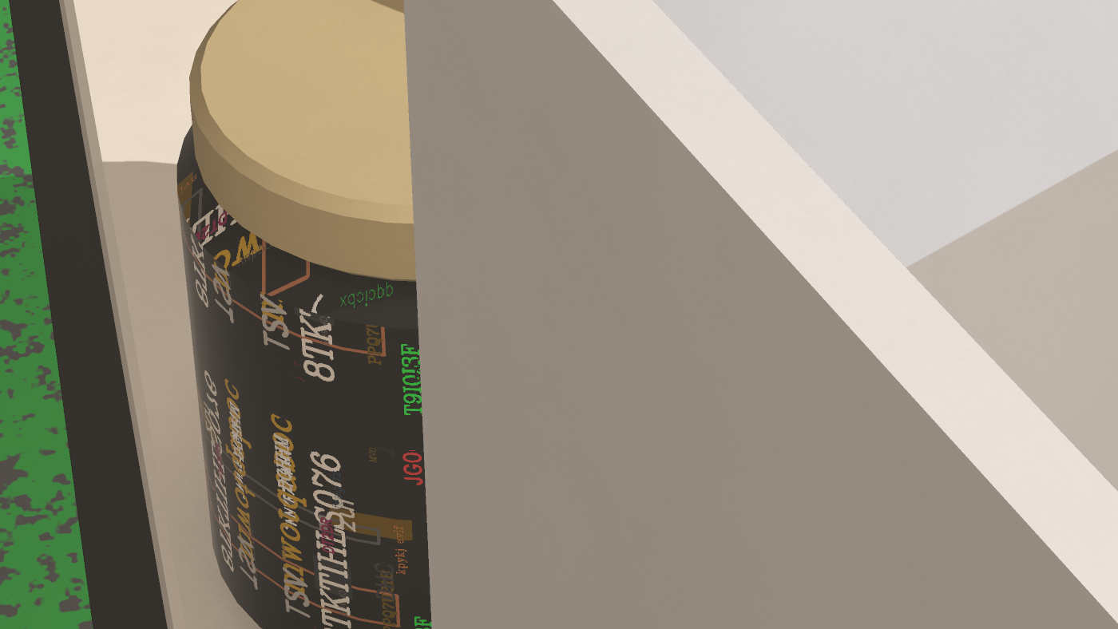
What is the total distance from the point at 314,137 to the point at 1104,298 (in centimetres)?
13.0

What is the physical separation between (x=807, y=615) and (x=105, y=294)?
719 mm

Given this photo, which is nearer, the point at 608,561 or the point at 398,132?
the point at 608,561

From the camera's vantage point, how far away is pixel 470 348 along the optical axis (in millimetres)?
412

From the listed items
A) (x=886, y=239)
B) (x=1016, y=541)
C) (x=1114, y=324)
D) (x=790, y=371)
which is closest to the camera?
(x=1016, y=541)

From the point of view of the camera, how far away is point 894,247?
1.467ft

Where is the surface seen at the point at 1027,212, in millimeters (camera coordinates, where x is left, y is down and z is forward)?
(-63, -14, 455)

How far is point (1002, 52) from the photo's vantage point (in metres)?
0.435

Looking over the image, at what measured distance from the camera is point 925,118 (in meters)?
0.436

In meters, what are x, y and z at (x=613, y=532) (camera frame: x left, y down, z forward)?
(-0.006, 0.025, 0.386)

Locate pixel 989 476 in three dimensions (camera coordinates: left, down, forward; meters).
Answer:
(-0.038, 0.014, 0.296)

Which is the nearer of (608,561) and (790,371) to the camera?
(790,371)

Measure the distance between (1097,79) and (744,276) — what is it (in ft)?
0.428

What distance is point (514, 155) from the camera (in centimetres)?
37.8

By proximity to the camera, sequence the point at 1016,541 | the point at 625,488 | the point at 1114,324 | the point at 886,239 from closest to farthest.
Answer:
the point at 1016,541
the point at 625,488
the point at 886,239
the point at 1114,324

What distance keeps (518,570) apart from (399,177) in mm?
115

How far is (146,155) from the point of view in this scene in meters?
0.702

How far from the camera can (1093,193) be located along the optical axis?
0.459 m

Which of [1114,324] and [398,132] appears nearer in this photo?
[1114,324]

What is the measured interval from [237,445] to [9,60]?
1294 mm

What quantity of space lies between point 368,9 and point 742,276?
23.5 centimetres

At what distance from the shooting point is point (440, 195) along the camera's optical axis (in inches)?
15.96

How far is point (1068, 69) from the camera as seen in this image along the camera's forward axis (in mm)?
443
